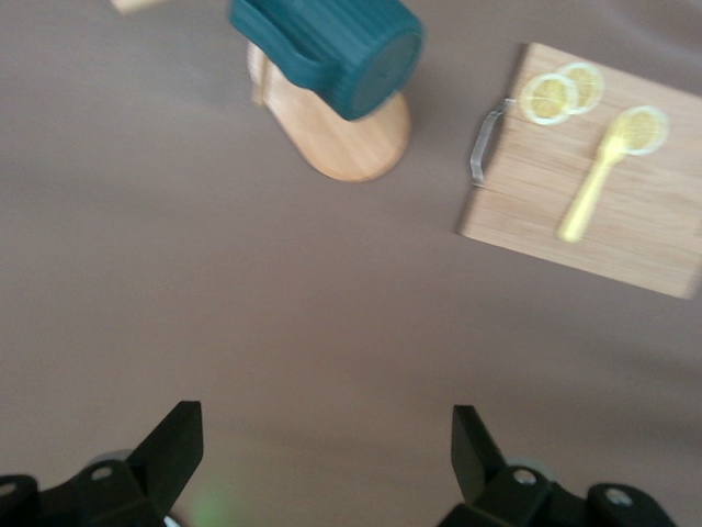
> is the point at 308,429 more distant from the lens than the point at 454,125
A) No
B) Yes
B
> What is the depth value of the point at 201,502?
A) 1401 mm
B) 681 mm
B
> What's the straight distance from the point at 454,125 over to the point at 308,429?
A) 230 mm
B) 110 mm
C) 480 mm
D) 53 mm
C
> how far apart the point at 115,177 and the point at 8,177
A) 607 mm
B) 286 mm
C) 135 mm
C
